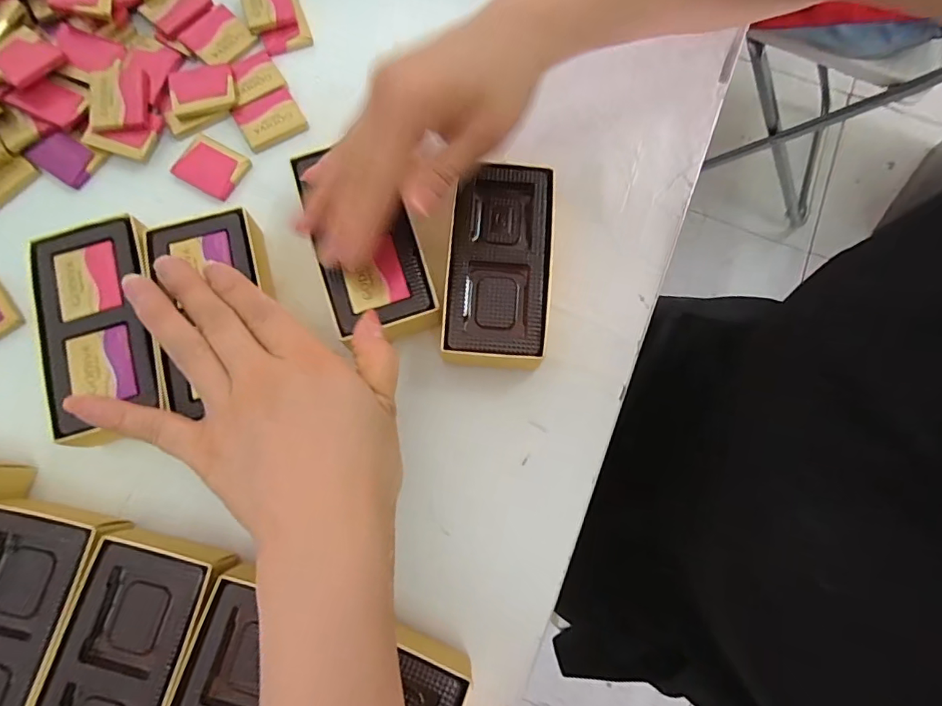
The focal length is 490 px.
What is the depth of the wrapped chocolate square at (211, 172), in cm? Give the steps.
Opposite edges: (184, 151), (239, 183)
Physical size ≈ 4.0 cm
Size in pixels = sqrt((239 - 184)^2 + (183 - 151)^2) = 64 px
Depth = focal length * physical size / size in pixels = 490 * 4.0 / 64 = 30.6 cm
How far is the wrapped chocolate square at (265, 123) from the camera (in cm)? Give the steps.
Opposite edges: (242, 134), (299, 107)
Physical size ≈ 4.0 cm
Size in pixels = sqrt((299 - 242)^2 + (134 - 107)^2) = 63 px
Depth = focal length * physical size / size in pixels = 490 * 4.0 / 63 = 31.1 cm
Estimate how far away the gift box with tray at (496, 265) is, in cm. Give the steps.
Opposite edges: (506, 164), (491, 364)
Physical size ≈ 11.6 cm
Size in pixels = sqrt((506 - 491)^2 + (364 - 164)^2) = 201 px
Depth = focal length * physical size / size in pixels = 490 * 11.6 / 201 = 28.3 cm
